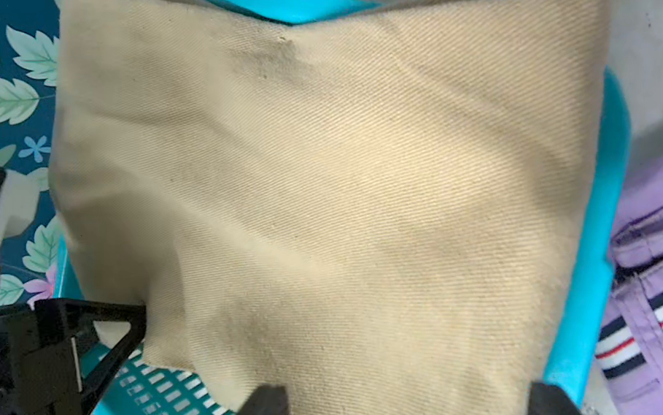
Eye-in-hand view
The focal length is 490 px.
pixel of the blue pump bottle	Not in view
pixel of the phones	Not in this picture
